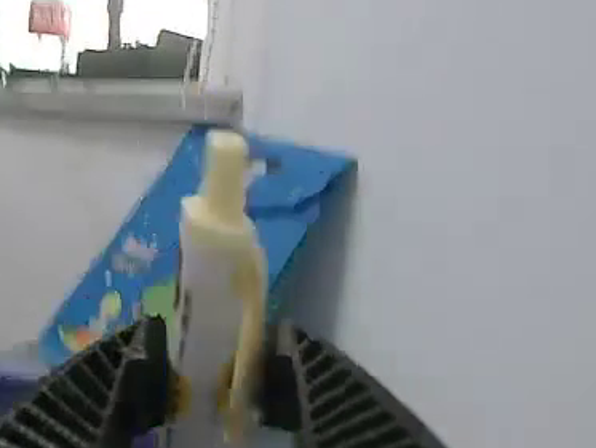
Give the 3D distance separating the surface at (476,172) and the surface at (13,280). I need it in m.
Roughly 0.595 m

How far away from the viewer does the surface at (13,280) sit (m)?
Roughly 0.853 m

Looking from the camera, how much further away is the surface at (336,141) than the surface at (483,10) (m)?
Roughly 0.077 m

